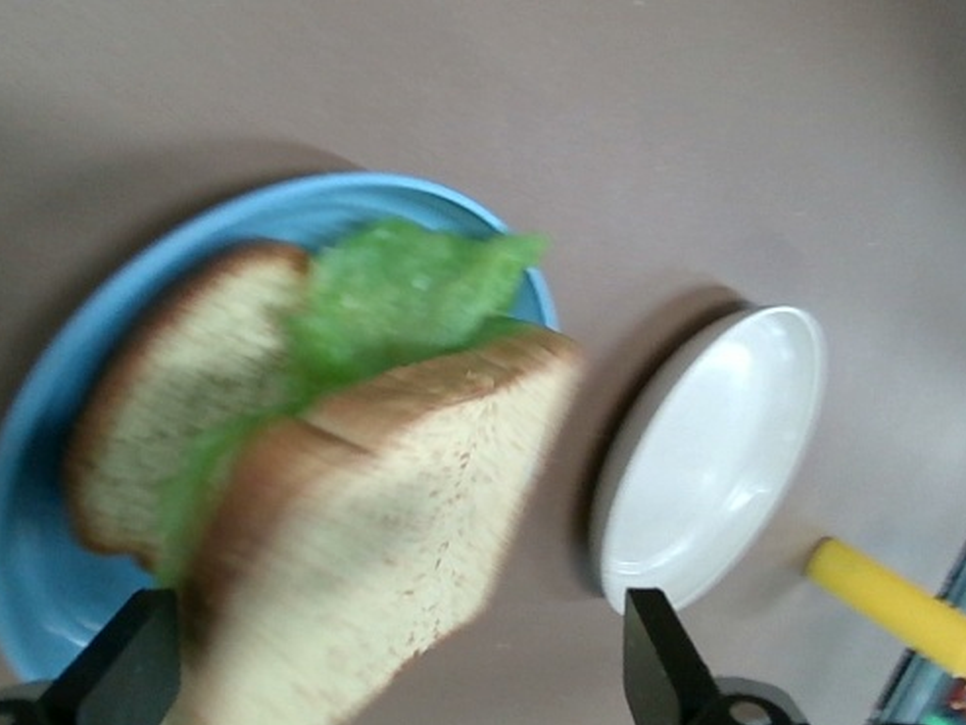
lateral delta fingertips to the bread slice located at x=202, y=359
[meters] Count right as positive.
-0.06
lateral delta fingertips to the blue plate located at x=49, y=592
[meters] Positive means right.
-0.10
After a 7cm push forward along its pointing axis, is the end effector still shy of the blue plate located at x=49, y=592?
No
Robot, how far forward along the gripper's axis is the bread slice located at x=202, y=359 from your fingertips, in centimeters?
5
